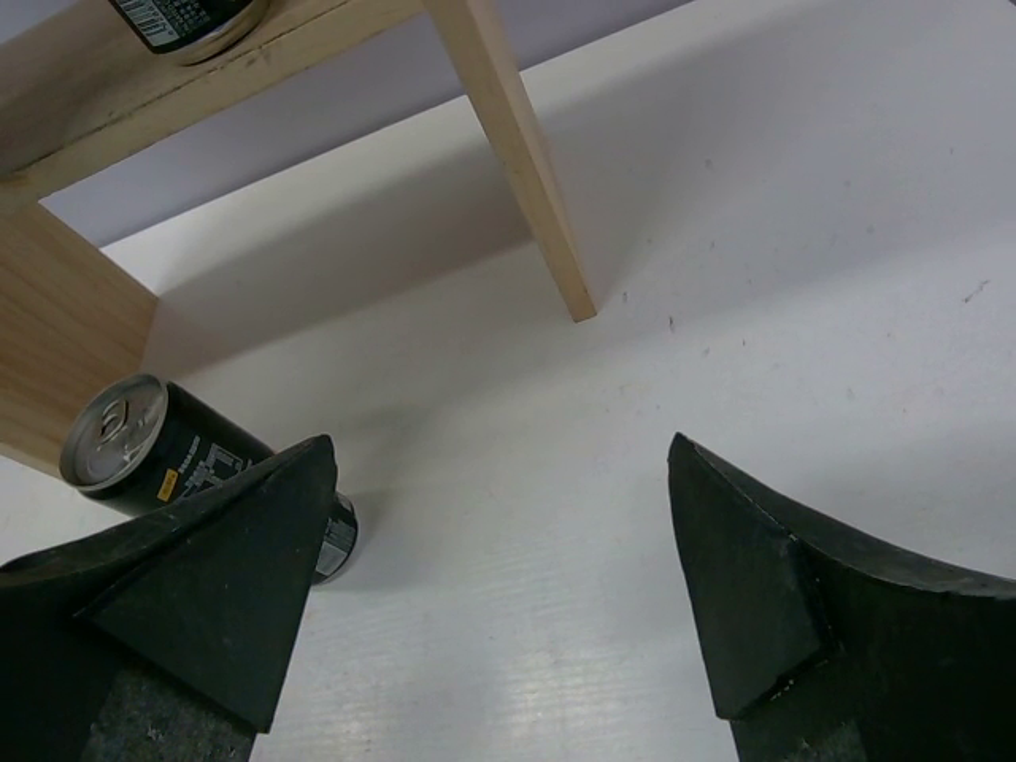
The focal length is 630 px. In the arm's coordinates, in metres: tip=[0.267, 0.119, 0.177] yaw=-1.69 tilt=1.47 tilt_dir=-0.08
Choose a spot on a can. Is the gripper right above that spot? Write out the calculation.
Can: at (146, 445)
Going straight down, the gripper lands at: (653, 615)
Offset right in the picture: about -0.161 m
Offset up in the picture: about 0.044 m
Picture right, in the arm's axes = (cos(yaw), sin(yaw)) = (cos(-1.69), sin(-1.69)) = (-0.119, -0.993)
Picture up, in the arm's axes = (-sin(yaw), cos(yaw)) = (0.993, -0.119)
Move = offset right * picture right + offset up * picture up = -0.161 * (-0.119, -0.993) + 0.044 * (0.993, -0.119) = (0.063, 0.155) m
New position = tip + move = (0.267, 0.119) + (0.063, 0.155) = (0.330, 0.274) m
Length of the move = sqrt(0.063^2 + 0.155^2) = 0.167 m
Lined up (within 0.02 m)? 0.167 >= 0.02, so no
